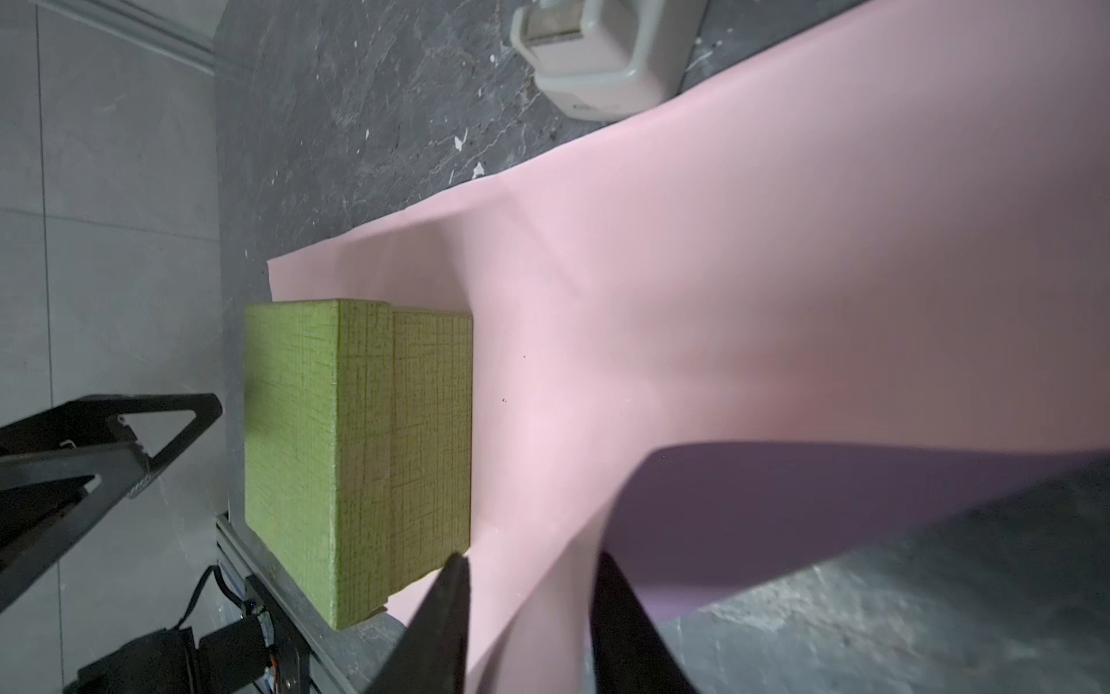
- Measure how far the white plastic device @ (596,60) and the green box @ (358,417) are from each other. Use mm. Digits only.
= 152
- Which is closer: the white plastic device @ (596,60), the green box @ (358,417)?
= white plastic device
